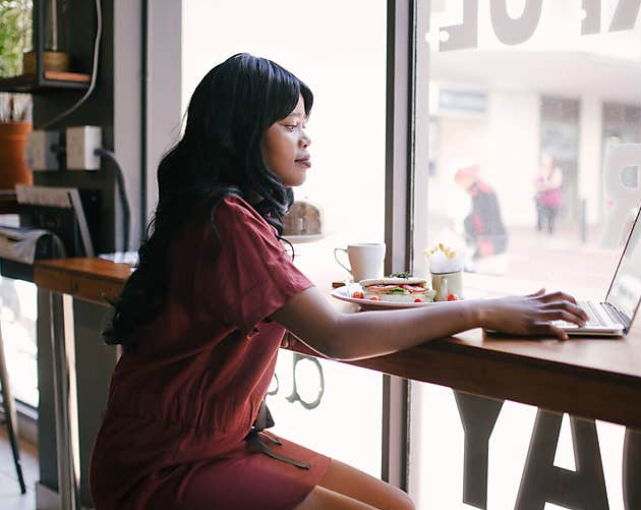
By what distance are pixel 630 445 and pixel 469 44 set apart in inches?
36.6

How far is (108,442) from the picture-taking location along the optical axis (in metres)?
1.43

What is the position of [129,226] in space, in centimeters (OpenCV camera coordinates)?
(-57, -8, 264)

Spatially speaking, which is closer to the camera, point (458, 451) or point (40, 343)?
point (458, 451)

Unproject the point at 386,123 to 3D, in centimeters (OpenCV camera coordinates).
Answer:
(16, -32, 217)

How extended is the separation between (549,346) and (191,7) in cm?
191

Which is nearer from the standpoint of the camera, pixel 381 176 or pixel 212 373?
pixel 212 373

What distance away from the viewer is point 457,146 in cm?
207

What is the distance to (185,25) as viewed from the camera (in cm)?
278

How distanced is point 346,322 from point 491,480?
0.92 m

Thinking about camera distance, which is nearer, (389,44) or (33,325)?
(389,44)

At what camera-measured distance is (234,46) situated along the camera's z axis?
2.69 meters

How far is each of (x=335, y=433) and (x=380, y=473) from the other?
215 mm

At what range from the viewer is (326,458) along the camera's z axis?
5.22 ft

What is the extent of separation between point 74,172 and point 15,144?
466 mm

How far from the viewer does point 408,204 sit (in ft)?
7.12

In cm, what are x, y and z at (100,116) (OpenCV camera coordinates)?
(-67, -42, 270)

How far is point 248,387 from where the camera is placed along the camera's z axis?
1451 millimetres

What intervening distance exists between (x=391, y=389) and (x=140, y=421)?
93cm

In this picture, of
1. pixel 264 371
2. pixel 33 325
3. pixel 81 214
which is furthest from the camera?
pixel 33 325

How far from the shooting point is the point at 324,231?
2.13 metres

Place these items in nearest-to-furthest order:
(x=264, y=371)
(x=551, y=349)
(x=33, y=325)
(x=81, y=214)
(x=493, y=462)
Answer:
1. (x=551, y=349)
2. (x=264, y=371)
3. (x=493, y=462)
4. (x=81, y=214)
5. (x=33, y=325)

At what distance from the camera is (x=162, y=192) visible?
1.51 m
